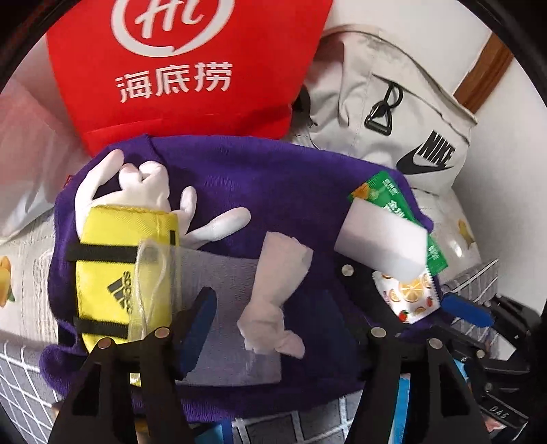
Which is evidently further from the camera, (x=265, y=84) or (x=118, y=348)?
(x=265, y=84)

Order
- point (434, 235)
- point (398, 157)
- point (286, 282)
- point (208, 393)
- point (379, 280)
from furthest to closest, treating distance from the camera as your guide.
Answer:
point (434, 235) > point (398, 157) > point (379, 280) > point (286, 282) > point (208, 393)

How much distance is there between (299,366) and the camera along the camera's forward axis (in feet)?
0.436

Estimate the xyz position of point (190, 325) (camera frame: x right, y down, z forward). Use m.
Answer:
(-0.033, 0.037, 0.077)

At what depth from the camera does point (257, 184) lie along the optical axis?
0.192 meters

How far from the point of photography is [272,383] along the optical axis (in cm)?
11.6

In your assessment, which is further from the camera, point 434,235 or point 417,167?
point 434,235

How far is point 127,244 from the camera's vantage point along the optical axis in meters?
0.097

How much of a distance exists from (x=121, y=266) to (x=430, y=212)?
377 millimetres

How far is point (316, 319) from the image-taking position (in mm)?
154

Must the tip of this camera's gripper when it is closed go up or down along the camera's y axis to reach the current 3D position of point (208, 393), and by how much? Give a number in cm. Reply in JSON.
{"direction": "down", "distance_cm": 5.8}

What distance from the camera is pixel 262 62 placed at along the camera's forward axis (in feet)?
0.394

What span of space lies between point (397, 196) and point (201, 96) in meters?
0.208

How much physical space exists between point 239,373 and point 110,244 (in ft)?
0.357

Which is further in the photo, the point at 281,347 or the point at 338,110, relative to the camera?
the point at 338,110

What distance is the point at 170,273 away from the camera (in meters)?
0.108

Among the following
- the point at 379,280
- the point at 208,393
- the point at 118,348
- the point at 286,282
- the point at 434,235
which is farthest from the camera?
the point at 434,235

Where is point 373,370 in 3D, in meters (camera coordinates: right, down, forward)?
(0.036, 0.047, 0.057)

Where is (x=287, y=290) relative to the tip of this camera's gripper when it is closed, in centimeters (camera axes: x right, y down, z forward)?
(1.1, 0.0, 0.6)

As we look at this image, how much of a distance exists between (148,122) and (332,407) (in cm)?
29.6

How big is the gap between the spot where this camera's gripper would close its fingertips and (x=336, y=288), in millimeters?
69

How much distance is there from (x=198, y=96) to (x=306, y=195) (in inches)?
5.36

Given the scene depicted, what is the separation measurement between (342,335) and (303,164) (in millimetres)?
161

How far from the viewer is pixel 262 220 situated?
180 millimetres

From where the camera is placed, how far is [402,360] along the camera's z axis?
5.8 cm

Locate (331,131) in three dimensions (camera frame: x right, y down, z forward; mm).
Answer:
(69, -120, 209)

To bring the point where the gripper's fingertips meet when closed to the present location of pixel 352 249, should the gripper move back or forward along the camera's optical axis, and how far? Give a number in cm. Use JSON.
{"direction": "forward", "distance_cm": 3.6}
